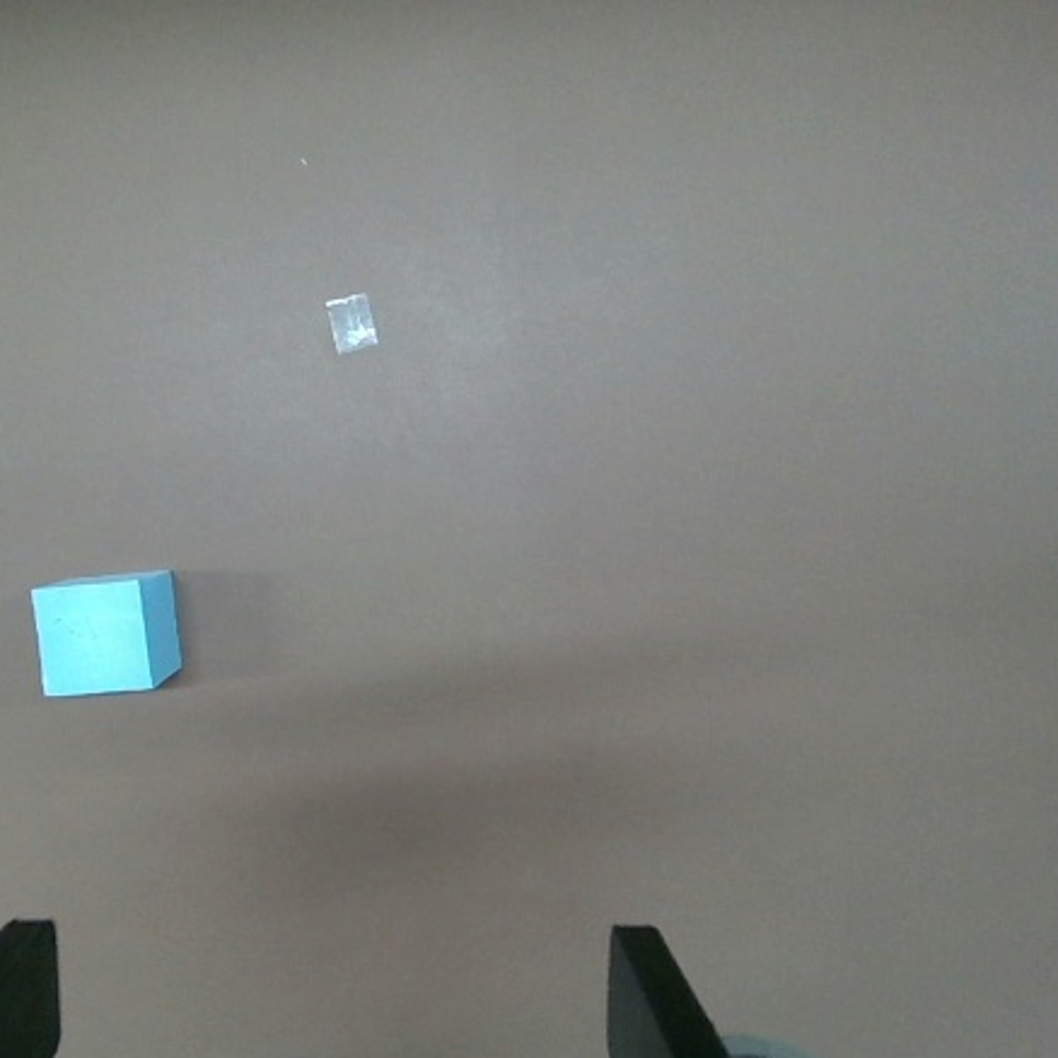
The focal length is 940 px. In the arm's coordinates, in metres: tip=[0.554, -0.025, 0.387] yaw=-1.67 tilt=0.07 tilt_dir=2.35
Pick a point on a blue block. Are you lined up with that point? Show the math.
Blue block: at (107, 629)
Spot straight below the gripper: (410, 598)
Offset right in the image: about -0.162 m
Offset up in the image: about -0.005 m
Image right, in the arm's axes = (cos(yaw), sin(yaw)) = (cos(-1.67), sin(-1.67)) = (-0.099, -0.995)
Image up, in the arm's axes = (-sin(yaw), cos(yaw)) = (0.995, -0.099)
Move = offset right * image right + offset up * image up = -0.162 * (-0.099, -0.995) + (-0.005) * (0.995, -0.099) = (0.011, 0.162) m
New position = tip + move = (0.554, -0.025) + (0.011, 0.162) = (0.565, 0.137) m
Distance to move = sqrt(0.011^2 + 0.162^2) = 0.162 m
Lined up (within 0.02 m)? 0.162 >= 0.02, so no
